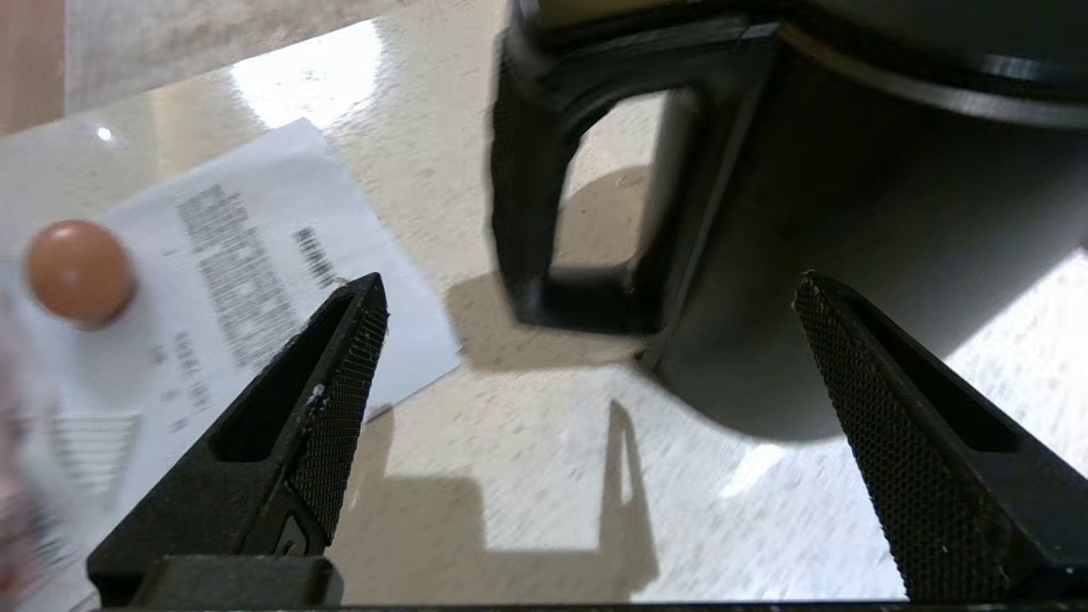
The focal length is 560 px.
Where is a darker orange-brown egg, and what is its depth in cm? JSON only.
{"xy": [79, 272], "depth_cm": 27.0}
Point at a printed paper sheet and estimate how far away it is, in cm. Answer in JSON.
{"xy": [247, 263], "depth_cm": 31.4}
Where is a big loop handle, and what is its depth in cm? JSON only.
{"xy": [544, 195], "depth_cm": 14.0}
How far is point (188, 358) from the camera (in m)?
0.29
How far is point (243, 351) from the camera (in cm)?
28.7
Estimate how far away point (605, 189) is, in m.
0.33
